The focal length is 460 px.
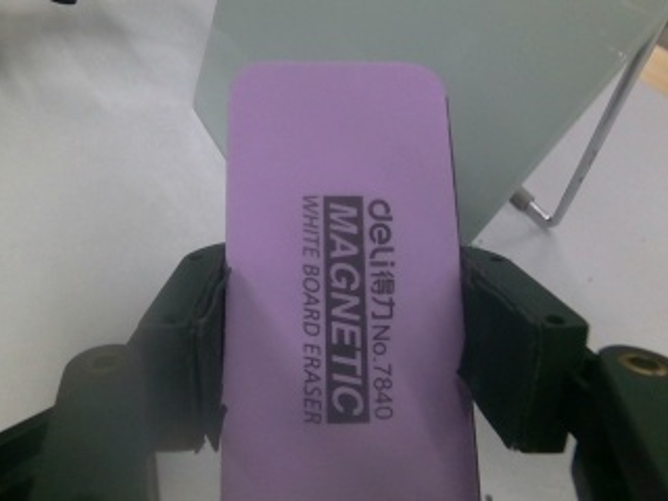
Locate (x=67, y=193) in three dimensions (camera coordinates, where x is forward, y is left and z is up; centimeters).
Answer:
(25.6, 15.7, 3.4)

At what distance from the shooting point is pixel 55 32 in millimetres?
349

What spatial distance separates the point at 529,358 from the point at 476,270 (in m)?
0.020

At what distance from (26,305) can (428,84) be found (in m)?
0.218

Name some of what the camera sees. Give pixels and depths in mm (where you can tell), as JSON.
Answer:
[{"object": "eraser", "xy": [343, 261], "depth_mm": 89}, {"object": "wire stand", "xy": [589, 155]}, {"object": "board", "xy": [483, 84], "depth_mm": 149}]

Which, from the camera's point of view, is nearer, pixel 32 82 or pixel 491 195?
pixel 491 195

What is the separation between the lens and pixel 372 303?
88mm

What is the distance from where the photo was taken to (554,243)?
0.270 meters

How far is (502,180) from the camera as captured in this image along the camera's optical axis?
14.9cm

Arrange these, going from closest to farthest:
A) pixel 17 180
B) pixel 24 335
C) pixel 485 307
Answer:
pixel 485 307 < pixel 24 335 < pixel 17 180

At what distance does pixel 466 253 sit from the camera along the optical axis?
0.307 ft

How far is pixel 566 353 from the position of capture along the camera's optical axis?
7.0 cm

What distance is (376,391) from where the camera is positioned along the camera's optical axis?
85 mm

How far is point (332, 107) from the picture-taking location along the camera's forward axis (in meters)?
0.094

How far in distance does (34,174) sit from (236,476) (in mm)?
259

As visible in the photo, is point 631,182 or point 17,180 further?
point 631,182

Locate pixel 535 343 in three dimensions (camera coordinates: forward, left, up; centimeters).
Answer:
(6.9, -3.0, -1.4)
